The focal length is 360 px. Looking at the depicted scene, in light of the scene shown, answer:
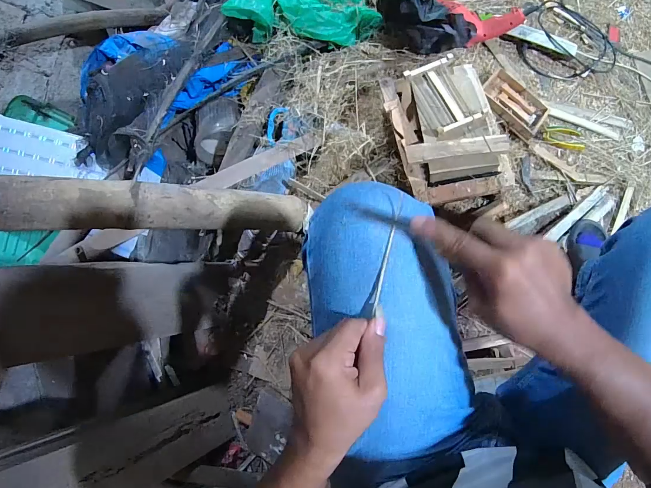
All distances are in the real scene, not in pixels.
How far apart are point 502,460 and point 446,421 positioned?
0.271 feet

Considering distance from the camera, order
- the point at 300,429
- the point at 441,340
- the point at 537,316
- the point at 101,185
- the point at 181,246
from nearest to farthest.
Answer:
the point at 537,316 < the point at 300,429 < the point at 441,340 < the point at 101,185 < the point at 181,246

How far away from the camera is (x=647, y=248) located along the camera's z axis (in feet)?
0.84

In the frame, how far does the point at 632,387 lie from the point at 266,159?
75.5cm

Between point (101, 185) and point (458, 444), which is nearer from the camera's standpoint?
point (458, 444)

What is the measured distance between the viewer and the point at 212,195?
642 mm

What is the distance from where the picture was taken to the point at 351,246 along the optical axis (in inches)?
12.63

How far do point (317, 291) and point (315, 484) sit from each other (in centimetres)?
18.9

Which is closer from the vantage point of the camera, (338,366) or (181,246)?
(338,366)

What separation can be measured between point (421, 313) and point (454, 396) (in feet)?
0.43

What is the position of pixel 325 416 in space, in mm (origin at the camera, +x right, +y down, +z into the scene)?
(-1, 135, 263)

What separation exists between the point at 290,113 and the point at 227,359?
65.4 cm

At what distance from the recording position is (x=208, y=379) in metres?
0.89

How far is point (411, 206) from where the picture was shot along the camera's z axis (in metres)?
0.33

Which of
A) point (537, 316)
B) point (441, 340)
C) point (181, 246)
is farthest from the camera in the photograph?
point (181, 246)

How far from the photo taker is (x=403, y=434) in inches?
13.26

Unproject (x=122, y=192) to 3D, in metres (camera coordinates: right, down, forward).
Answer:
(-0.318, -0.088, 0.500)

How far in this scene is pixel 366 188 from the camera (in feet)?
1.14

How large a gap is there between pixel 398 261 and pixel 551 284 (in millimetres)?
133

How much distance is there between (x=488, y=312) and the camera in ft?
0.87

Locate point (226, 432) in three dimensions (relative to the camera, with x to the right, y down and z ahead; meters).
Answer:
(-0.293, 0.523, 0.901)

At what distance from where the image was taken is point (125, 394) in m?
0.78
